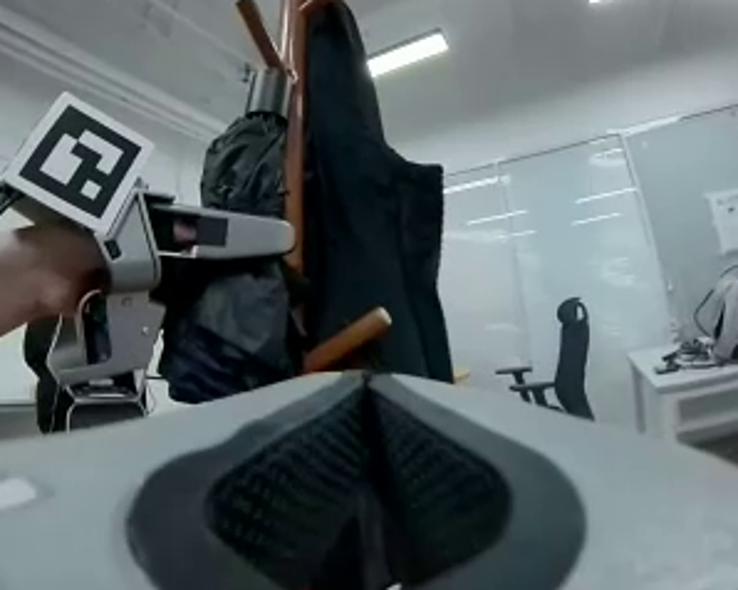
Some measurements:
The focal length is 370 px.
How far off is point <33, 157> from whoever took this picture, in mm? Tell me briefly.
From the lens, point <33, 157> is about 150mm away.
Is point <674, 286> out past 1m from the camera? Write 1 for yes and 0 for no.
1
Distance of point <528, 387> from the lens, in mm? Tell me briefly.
Seen from the camera, point <528, 387> lies at a depth of 2240mm.
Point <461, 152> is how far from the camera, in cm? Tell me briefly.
The distance from the camera to point <461, 152> is 332.1cm.
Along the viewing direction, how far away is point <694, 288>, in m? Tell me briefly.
The range from the camera to point <694, 288> is 2.375m.
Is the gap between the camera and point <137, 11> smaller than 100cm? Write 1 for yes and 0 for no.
0
